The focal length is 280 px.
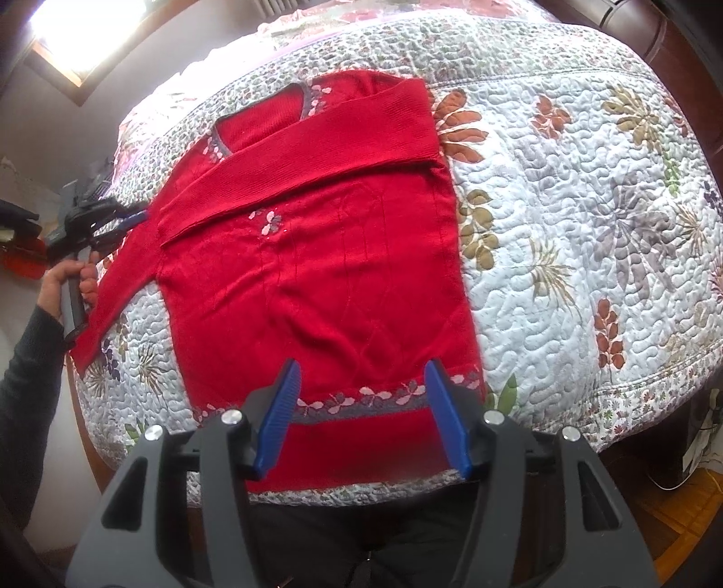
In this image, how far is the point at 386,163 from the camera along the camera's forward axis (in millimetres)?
289

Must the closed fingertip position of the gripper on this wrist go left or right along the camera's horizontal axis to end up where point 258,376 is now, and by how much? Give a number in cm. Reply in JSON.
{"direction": "left", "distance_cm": 12.7}

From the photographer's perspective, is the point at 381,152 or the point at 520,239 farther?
the point at 381,152

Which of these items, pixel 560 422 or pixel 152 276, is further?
pixel 152 276

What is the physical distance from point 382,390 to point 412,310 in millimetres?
87

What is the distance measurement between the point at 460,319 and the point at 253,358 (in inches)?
9.34

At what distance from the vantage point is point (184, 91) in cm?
74.4

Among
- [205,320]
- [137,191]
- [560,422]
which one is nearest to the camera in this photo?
[560,422]

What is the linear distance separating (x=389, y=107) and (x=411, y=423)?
381 mm

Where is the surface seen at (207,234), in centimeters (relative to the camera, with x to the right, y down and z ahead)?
(-22.0, -8.8, 34.0)

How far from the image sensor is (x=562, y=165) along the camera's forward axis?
26.9 cm

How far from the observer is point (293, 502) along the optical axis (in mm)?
303

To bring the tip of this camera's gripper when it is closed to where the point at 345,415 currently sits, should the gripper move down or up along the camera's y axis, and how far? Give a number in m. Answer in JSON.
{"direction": "down", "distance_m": 0.092}

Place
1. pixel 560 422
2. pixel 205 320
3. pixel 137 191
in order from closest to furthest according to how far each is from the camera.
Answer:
1. pixel 560 422
2. pixel 205 320
3. pixel 137 191

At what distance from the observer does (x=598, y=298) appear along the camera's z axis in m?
0.262

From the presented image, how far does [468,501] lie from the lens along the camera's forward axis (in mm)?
284

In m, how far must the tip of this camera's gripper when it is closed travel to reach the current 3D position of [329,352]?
0.162

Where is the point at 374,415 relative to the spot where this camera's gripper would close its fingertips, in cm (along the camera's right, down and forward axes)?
(1.0, 9.0, 14.4)

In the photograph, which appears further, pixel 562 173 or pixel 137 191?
pixel 137 191

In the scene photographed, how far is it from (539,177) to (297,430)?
1.432ft

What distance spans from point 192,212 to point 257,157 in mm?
134

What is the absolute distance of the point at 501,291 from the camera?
25.9 centimetres

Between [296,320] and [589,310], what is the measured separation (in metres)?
0.355

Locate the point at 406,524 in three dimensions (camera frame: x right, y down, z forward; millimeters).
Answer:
(59, 316, 282)

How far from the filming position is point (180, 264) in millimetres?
348

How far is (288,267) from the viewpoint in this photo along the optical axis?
306mm

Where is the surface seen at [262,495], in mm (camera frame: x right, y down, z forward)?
(-148, 291, 306)
